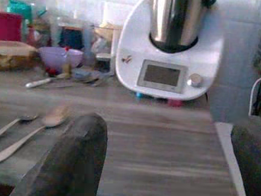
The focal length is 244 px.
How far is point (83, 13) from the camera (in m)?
0.90
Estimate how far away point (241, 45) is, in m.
0.86
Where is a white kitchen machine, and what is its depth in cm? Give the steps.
Position in the image: (170, 49)
Endpoints: (124, 23), (222, 46)
Apparent size = sqrt((222 - 124)^2 + (46 - 23)^2) = 101 px
Actual size ≈ 28.8 cm
Distance from the camera = focal length * actual size / apparent size = 244 * 28.8 / 101 = 69.6 cm
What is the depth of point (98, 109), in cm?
52.2
